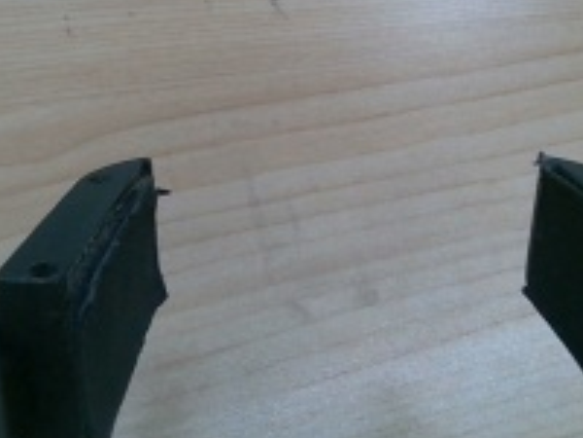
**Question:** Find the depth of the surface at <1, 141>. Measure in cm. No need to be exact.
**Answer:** approximately 16 centimetres

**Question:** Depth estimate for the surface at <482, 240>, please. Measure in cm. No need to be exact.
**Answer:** approximately 16 centimetres

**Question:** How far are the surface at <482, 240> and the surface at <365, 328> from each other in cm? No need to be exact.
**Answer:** approximately 4 centimetres

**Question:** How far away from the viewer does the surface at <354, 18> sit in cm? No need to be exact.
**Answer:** approximately 19 centimetres

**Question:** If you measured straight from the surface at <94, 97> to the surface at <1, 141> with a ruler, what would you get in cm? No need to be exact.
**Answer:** approximately 3 centimetres

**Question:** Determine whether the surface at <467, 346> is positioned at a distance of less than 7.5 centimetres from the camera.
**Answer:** nope

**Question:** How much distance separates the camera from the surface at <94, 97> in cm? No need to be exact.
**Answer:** approximately 17 centimetres

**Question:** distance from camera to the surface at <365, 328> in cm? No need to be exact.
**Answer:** approximately 15 centimetres

